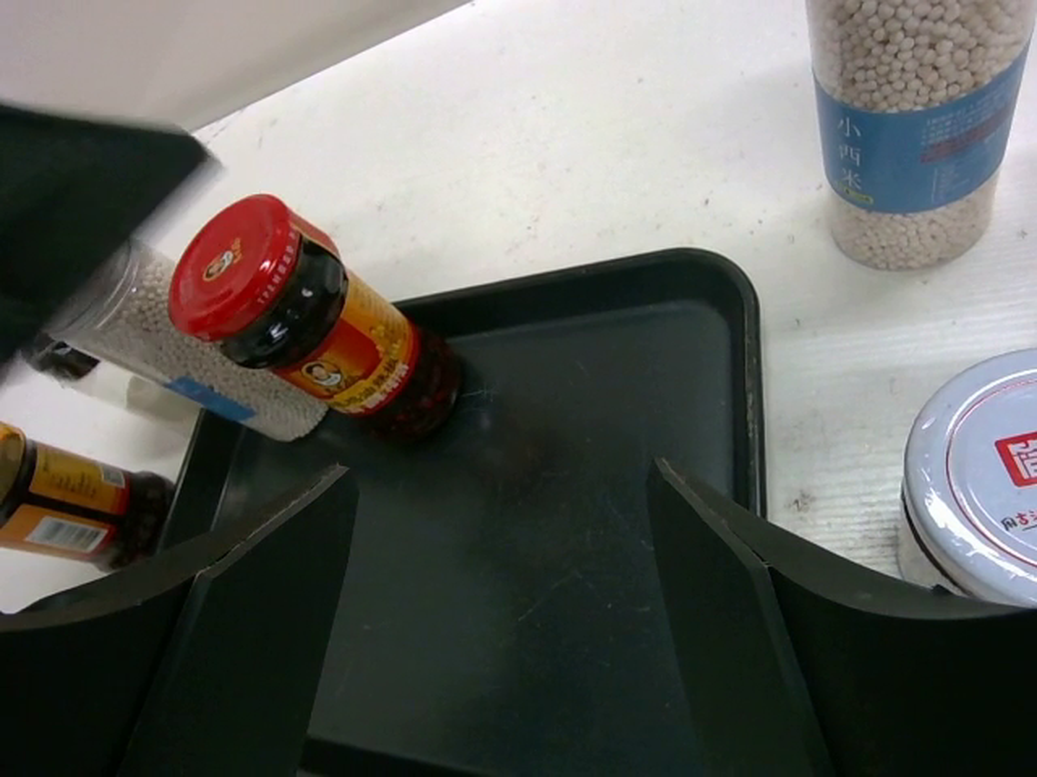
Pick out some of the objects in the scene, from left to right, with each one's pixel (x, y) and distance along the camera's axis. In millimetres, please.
red lid sauce jar: [260, 282]; 239 mm
black tray: [501, 609]; 283 mm
clear jar of pearls: [916, 97]; 189 mm
jar with white lid: [969, 526]; 137 mm

